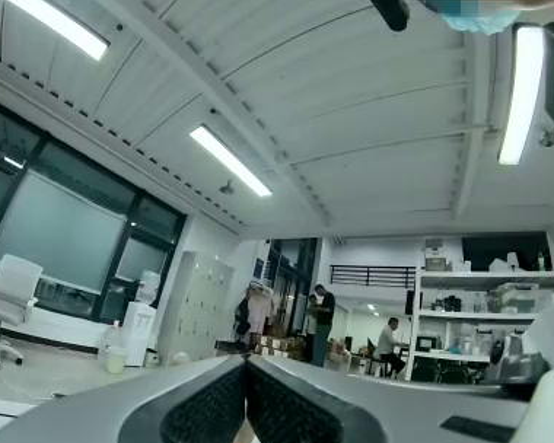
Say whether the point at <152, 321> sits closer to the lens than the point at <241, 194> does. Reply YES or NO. YES.
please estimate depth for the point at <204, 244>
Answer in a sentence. I'd estimate 12.7 ft.
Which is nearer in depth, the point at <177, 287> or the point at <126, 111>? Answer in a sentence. It's the point at <126, 111>.
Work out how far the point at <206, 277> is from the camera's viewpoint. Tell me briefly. 10.6 ft.
